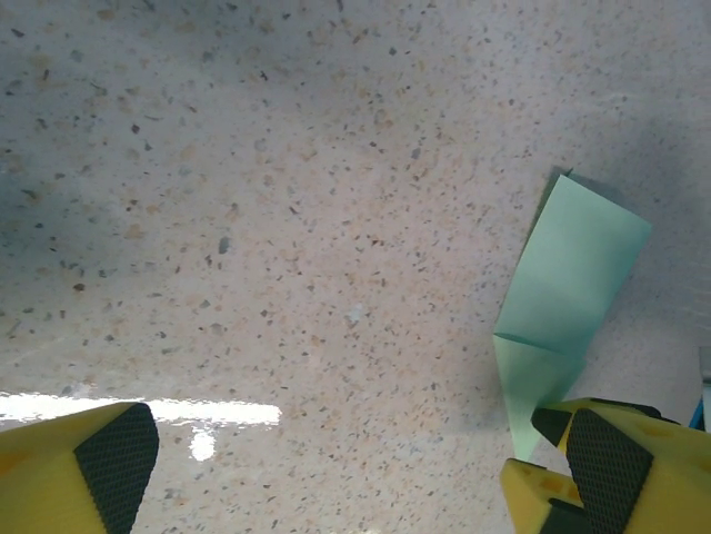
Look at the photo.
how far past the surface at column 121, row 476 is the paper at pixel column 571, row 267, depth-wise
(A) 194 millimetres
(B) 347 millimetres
(A)
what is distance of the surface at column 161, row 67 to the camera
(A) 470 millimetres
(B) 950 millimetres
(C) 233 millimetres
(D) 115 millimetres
(D)
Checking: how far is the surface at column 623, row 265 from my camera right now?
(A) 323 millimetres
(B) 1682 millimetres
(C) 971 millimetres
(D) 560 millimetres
(A)
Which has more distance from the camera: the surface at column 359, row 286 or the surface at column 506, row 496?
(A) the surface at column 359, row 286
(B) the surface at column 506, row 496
(B)
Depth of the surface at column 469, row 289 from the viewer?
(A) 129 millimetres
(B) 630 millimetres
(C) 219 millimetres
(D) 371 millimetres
(C)
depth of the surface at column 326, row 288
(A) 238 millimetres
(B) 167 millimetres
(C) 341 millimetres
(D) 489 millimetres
(B)
